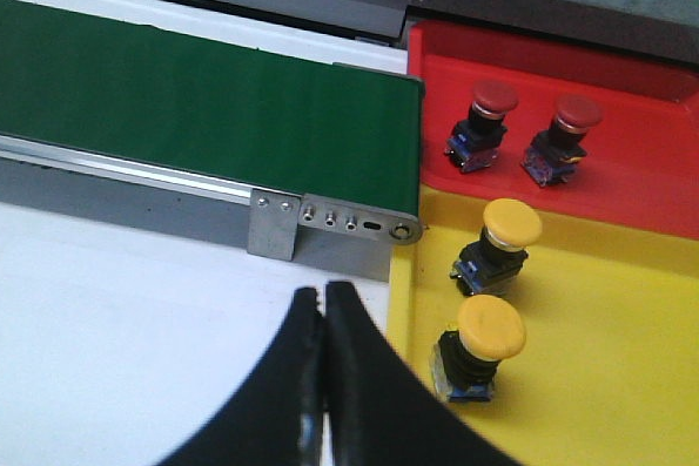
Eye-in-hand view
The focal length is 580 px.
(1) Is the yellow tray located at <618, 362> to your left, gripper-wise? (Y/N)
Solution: N.
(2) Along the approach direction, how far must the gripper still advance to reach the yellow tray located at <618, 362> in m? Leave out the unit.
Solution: 0.227
